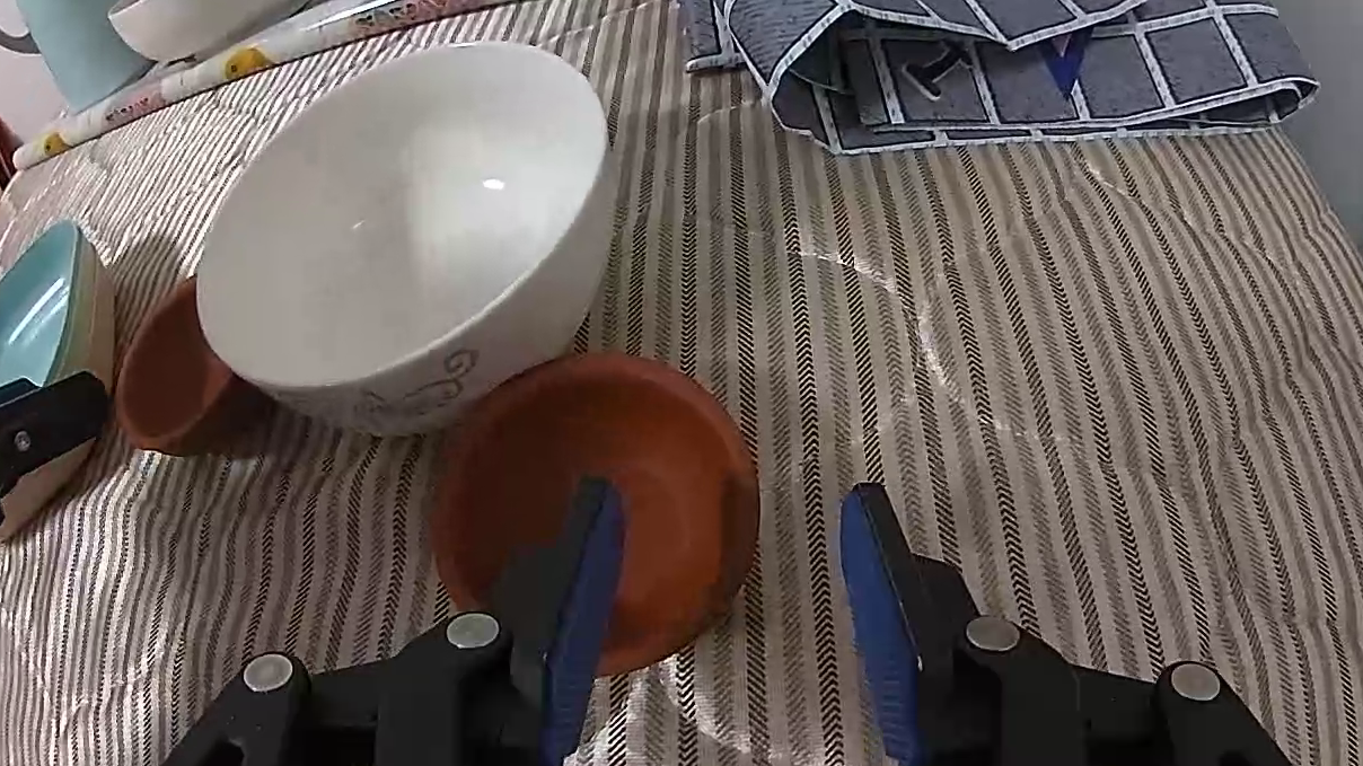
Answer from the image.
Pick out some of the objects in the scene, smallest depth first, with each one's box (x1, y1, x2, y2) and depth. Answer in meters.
brown clay bowl: [429, 354, 758, 675], 0.151 m
brown clay bowl: [115, 278, 272, 456], 0.185 m
large white bowl: [196, 43, 616, 434], 0.204 m

